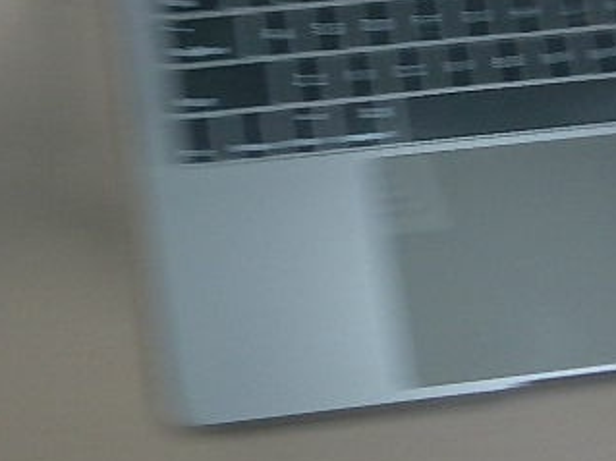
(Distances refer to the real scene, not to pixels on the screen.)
Based on this photo, what's the distance between pixel (x=226, y=0) and pixel (x=589, y=384)?
=> 199 mm
Pixel (x=279, y=321) — depth?
=> 332 mm
Guess how far pixel (x=489, y=97) is from the lens.
=> 342 mm
Estimate the camera's range to pixel (x=226, y=0).
=> 333 mm
For this image, determine the depth of pixel (x=589, y=384).
=> 344 mm
What is the depth value of pixel (x=257, y=116)?
=> 333 mm
Please tell me the depth of pixel (x=476, y=236) as seen from the camera.
=> 340 mm
How far away from the viewer does pixel (x=559, y=346) sit?
=> 342 mm
